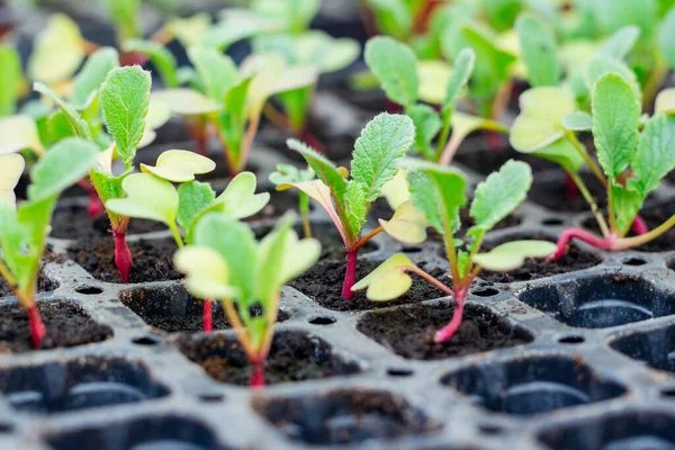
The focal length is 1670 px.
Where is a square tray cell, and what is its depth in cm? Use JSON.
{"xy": [343, 416], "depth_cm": 37.4}
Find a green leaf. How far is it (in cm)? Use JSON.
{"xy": [614, 123], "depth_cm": 44.7}
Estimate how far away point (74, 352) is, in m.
0.39
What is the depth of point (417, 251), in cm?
48.1
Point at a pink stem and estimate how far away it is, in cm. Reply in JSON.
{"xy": [584, 237], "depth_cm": 47.1}
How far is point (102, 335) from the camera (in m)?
0.41
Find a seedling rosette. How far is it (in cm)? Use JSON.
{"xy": [447, 222], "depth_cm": 40.3}
